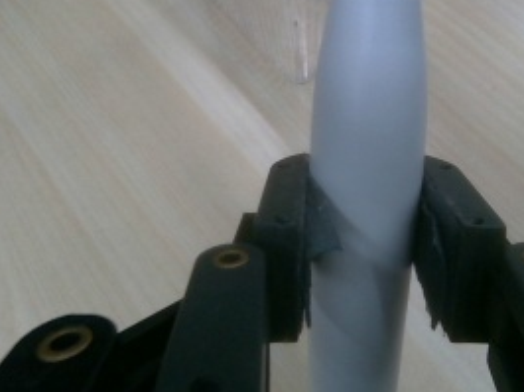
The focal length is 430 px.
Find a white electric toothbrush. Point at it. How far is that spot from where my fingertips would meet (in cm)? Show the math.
Where the fingertips would meet: at (354, 184), depth ≈ 11.2 cm
White electric toothbrush: at (369, 113), depth ≈ 8.0 cm
Forward = object depth - fingertip depth = 8.0 - 11.2 = -3.2 cm
Right of the fingertips ≈ 0.0 cm
Down from the fingertips ≈ -1.5 cm
Straight-line distance = √(forward² + right² + down²) = √((-3.2)² + 0.0² + (-1.5)²) = 3.5 cm
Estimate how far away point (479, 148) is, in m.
0.225
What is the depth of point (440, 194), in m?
0.084
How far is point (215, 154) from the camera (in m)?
0.222
